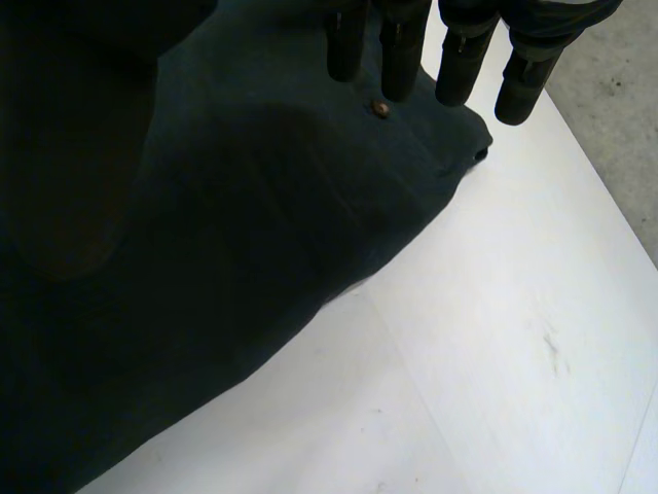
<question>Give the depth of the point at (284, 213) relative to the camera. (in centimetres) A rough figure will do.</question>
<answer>The camera is 23 centimetres from the point at (284, 213).</answer>
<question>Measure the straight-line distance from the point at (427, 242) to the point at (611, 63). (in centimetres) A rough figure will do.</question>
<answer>Roughly 49 centimetres in a straight line.</answer>
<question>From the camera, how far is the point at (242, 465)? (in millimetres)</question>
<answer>That's 169 millimetres.</answer>
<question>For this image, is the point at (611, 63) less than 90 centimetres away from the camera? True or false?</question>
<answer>True.</answer>
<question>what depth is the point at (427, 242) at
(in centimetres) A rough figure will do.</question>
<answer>Looks like 29 centimetres.</answer>
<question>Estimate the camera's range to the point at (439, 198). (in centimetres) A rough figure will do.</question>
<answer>It's 30 centimetres away.</answer>
